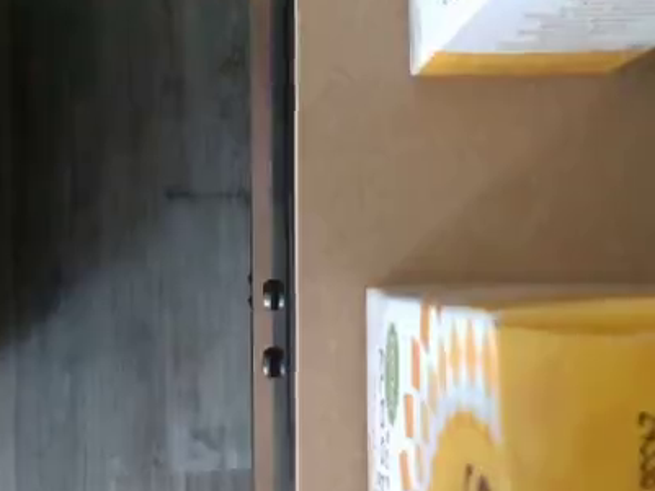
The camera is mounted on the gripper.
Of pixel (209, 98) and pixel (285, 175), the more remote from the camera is pixel (209, 98).
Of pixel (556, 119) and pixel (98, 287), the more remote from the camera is pixel (98, 287).
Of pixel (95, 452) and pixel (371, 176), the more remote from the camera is pixel (95, 452).
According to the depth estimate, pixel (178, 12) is 0.971 m from the camera.
